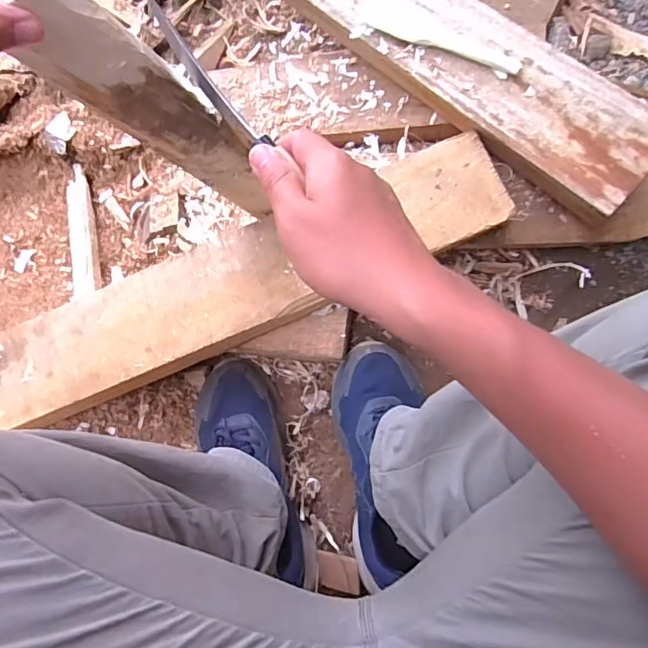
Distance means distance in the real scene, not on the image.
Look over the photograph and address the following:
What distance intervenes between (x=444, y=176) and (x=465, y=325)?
36.2 cm

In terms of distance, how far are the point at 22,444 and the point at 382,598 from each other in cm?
30.5

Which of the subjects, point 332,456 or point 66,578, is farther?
point 332,456

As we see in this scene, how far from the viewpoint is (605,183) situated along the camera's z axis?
504mm

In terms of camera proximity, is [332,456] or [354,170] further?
[332,456]

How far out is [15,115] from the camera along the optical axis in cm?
75.2

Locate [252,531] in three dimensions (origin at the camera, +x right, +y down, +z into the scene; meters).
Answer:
(-0.070, 0.201, 0.509)

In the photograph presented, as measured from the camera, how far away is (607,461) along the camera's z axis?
0.240 meters

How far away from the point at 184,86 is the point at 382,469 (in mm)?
387

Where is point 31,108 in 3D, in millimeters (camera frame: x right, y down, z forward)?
(-442, -325, 733)

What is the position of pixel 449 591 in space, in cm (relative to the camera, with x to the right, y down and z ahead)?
(9.1, 19.3, 38.4)

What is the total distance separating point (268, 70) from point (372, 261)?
544mm

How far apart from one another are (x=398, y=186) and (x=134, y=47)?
1.144ft

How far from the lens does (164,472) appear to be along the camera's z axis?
472mm

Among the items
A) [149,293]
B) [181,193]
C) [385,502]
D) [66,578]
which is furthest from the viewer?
[181,193]

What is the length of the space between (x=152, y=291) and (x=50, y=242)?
25.4 cm

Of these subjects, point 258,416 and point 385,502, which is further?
point 258,416

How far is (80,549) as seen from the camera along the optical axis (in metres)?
0.305

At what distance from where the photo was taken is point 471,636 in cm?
36.1

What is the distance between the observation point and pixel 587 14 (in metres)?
0.671

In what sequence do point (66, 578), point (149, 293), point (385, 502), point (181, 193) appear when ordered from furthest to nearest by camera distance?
1. point (181, 193)
2. point (149, 293)
3. point (385, 502)
4. point (66, 578)

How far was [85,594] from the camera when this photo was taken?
0.295 metres

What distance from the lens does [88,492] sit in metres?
0.358
